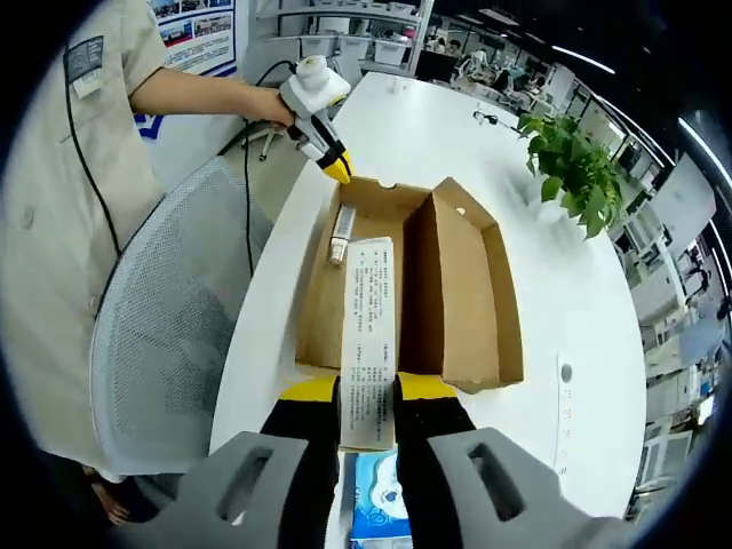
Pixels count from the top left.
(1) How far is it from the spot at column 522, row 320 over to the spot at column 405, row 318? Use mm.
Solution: 232
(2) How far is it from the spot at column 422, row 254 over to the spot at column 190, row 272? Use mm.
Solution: 348
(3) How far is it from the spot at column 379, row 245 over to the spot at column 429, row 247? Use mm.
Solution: 217
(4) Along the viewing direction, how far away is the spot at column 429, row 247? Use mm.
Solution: 341
